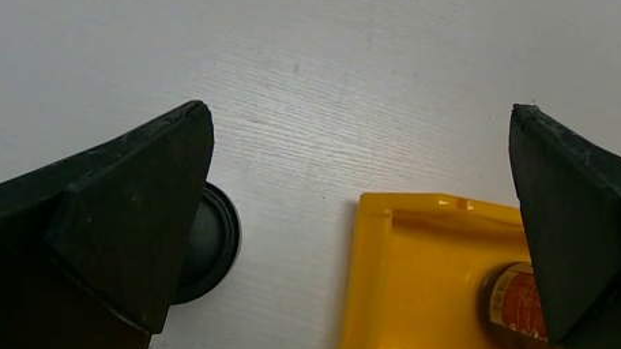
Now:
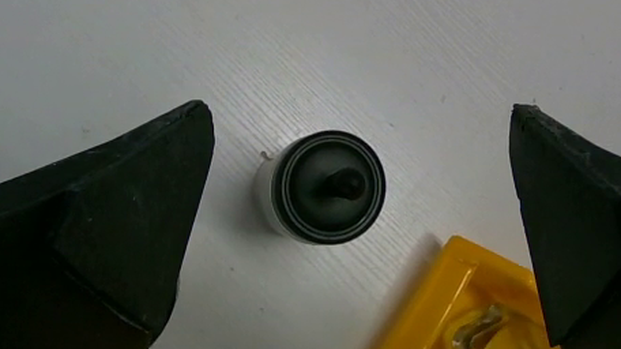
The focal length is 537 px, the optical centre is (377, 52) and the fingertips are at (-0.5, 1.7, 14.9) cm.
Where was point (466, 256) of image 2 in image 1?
[379, 210]
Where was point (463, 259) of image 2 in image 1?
[378, 213]
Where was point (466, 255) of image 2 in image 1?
[378, 209]
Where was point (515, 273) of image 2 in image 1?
[423, 203]
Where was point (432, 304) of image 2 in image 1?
[368, 266]
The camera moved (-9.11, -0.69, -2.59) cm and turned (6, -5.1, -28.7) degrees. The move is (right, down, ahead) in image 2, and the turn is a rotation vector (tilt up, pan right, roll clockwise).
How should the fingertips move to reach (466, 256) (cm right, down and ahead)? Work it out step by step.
Match in image 1: (379, 210)
Lens distortion: small
With the camera's turn undone = (379, 210) rotated by (-6, 5.1, 28.7) degrees = (333, 263)
Shift in x = 333 − 466 = -133 px
Pixels from centre = 333 − 377 = -44 px
Depth = (focal length × move right − pixels from centre × move ahead) / shift = (537 × (-9.11) − (-44) × (-2.59)) / (-133) = (-4892.07 − 113.96) / (-133) = -5006.03 / (-133) = 37.6 cm
Right of the camera = (x − centre x) × depth / focal length = (466 − 377) × 37.6 / 537 = 6.2 cm
Down from the camera = (y − centre y) × depth / focal length = (256 − 52) × 37.6 / 537 = 14.3 cm
From the fingertips = (right, down, depth) − fingertips = (6.2, 14.3, 37.6) − (-0.5, 1.7, 14.9) = (6.7, 12.6, 22.7) cm
Between the fingers? no
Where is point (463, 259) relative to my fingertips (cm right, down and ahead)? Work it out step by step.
Match in image 1: (378, 213)
Lens distortion: small
With the camera's turn undone = (378, 213) rotated by (-6, 5.1, 28.7) degrees = (330, 265)
Shift in x = 330 − 463 = -133 px
Pixels from centre = 330 − 377 = -47 px
Depth = (focal length × move right − pixels from centre × move ahead) / shift = (537 × (-9.11) − (-47) × (-2.59)) / (-133) = (-4892.07 − 121.73) / (-133) = -5013.8 / (-133) = 37.7 cm
Right of the camera = (x − centre x) × depth / focal length = (463 − 377) × 37.7 / 537 = 6.0 cm
Down from the camera = (y − centre y) × depth / focal length = (259 − 52) × 37.7 / 537 = 14.5 cm
From the fingertips = (right, down, depth) − fingertips = (6.0, 14.5, 37.7) − (-0.5, 1.7, 14.9) = (6.5, 12.8, 22.8) cm
Between the fingers? no
